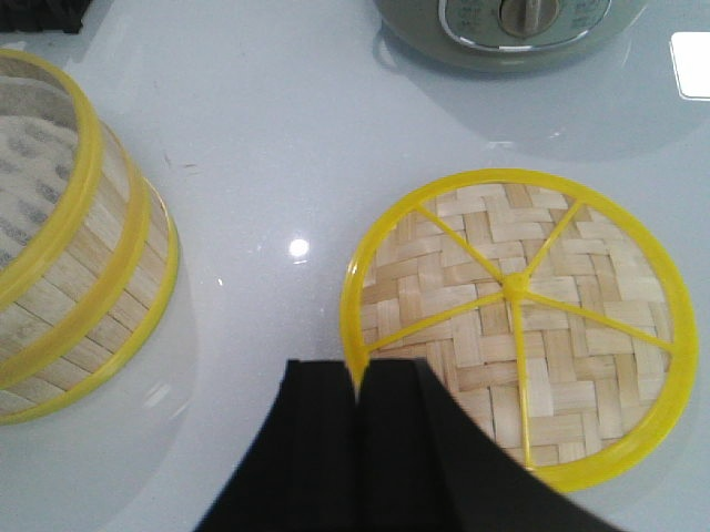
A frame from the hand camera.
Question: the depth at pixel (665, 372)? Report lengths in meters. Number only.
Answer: 0.320

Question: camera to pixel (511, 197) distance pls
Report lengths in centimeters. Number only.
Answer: 38.4

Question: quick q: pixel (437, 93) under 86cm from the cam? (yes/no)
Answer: yes

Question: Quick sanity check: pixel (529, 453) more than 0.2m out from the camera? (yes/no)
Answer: yes

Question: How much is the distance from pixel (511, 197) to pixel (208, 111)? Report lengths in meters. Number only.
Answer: 0.276

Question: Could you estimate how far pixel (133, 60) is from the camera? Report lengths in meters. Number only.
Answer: 0.532

